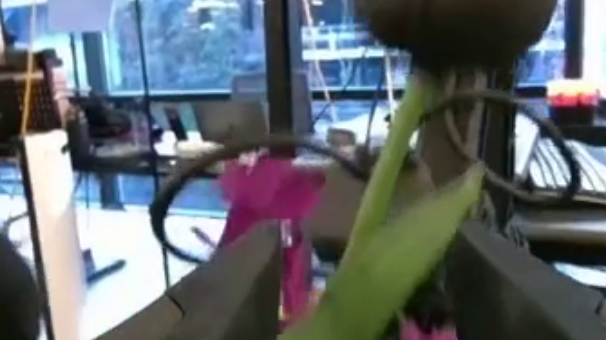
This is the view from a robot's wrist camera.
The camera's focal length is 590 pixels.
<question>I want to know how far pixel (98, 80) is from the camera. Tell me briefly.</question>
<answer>Measured from the camera, pixel (98, 80) is 390.9 centimeters away.</answer>
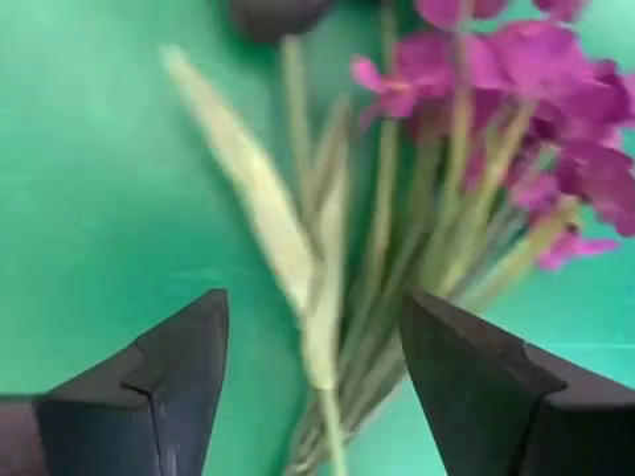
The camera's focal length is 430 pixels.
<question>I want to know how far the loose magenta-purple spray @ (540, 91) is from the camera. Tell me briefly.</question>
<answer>Measured from the camera, the loose magenta-purple spray @ (540, 91) is 14.7 centimeters away.</answer>
